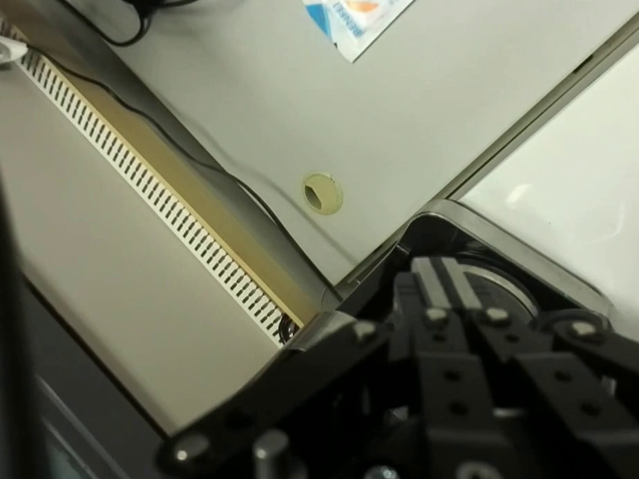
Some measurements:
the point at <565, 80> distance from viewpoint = 0.552 m
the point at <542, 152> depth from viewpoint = 0.453 m
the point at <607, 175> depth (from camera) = 0.430 m
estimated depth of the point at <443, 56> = 0.615 m
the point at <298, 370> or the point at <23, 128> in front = the point at <298, 370>
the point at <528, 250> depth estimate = 0.467 m
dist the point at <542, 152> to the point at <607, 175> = 0.058 m
